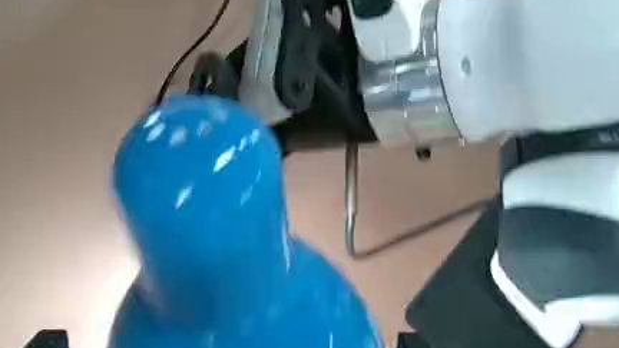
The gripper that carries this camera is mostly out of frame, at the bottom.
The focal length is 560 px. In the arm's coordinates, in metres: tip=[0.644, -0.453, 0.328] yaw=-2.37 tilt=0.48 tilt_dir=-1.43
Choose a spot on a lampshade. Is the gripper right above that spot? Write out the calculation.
Lampshade: at (235, 311)
Where the gripper would land: (236, 339)
Error right in the image ≈ -0.002 m
Error up in the image ≈ 0.008 m
Image right, in the arm's axes = (cos(yaw), sin(yaw)) = (cos(-2.37), sin(-2.37)) = (-0.717, -0.697)
Image up, in the arm's axes = (-sin(yaw), cos(yaw)) = (0.697, -0.717)
Move = error right × image right + error up × image up = -0.002 × (-0.717, -0.697) + 0.008 × (0.697, -0.717) = (0.007, -0.004) m
New position = tip + move = (0.644, -0.453) + (0.007, -0.004) = (0.651, -0.457) m
Distance to move = √(0.007² + (-0.004)²) = 0.008 m
Lined up (within 0.02 m)? 0.008 < 0.02, so yes
